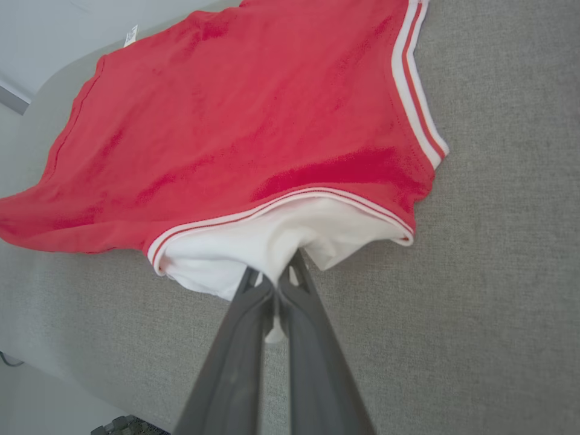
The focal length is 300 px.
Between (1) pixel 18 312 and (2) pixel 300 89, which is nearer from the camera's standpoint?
(2) pixel 300 89

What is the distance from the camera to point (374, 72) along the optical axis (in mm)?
210

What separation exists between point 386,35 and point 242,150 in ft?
0.46

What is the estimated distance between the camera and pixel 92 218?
276mm

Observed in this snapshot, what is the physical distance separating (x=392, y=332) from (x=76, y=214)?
29.4 centimetres

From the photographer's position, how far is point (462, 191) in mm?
166

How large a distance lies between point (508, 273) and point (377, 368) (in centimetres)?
8.3

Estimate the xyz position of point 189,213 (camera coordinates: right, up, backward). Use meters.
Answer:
(-0.080, 0.003, -0.235)

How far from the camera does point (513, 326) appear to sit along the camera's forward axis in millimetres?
143

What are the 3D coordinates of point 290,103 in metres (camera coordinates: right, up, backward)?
(0.000, 0.089, -0.231)

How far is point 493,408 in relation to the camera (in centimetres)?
13.8

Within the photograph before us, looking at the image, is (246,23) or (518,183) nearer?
(518,183)

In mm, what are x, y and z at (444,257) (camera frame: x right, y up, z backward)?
(84, -21, -161)

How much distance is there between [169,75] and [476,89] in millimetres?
287

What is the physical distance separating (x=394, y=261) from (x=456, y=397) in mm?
72

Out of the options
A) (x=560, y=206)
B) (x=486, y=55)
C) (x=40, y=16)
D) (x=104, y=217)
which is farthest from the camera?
(x=40, y=16)

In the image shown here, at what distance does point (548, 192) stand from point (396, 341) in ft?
0.36

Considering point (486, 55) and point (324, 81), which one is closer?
point (486, 55)

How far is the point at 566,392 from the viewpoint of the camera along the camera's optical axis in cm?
12.9

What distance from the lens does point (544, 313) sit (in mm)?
140

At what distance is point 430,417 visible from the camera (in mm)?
146

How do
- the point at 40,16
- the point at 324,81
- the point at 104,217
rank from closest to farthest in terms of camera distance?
1. the point at 324,81
2. the point at 104,217
3. the point at 40,16

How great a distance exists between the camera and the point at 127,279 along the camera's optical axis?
0.25 meters
